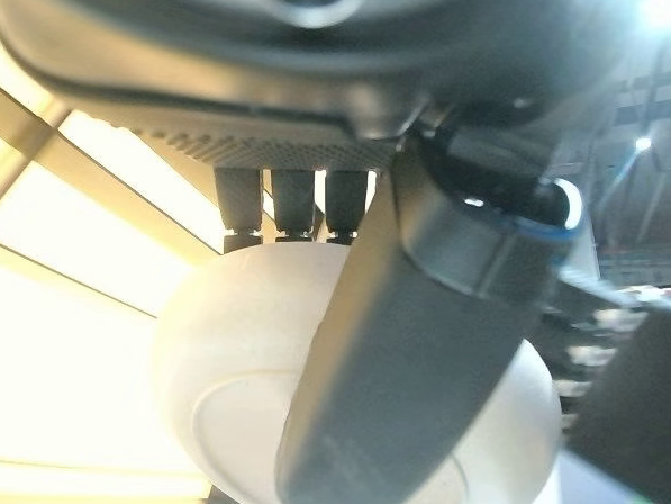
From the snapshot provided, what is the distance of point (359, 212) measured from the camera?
0.14 m

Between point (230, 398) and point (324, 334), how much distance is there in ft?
0.16

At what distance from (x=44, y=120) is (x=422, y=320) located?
650 millimetres

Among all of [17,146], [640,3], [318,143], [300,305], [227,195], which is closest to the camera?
[640,3]

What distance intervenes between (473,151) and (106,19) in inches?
2.05

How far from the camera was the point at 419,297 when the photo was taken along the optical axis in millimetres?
60

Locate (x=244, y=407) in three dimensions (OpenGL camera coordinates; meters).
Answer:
(-0.029, -0.049, -0.106)

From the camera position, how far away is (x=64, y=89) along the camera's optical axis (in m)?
0.05

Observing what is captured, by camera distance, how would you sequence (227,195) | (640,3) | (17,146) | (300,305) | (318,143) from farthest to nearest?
(17,146) → (227,195) → (300,305) → (318,143) → (640,3)

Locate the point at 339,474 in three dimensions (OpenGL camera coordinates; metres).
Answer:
(0.001, -0.057, -0.084)

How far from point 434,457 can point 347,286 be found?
48 mm

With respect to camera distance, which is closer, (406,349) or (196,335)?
(406,349)

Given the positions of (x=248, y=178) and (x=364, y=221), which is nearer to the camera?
(x=364, y=221)

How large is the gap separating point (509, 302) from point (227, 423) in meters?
0.10

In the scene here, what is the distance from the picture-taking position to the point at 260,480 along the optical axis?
127 millimetres

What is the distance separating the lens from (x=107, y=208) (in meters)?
0.62

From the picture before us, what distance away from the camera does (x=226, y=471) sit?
12.4cm

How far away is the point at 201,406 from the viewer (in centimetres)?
10.7

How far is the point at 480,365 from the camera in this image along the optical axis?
66 mm

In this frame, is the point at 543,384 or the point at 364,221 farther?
the point at 543,384

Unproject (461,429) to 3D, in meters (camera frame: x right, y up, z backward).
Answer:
(0.029, -0.040, -0.075)

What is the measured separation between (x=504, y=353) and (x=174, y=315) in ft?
0.31

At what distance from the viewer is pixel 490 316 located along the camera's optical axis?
0.199 feet
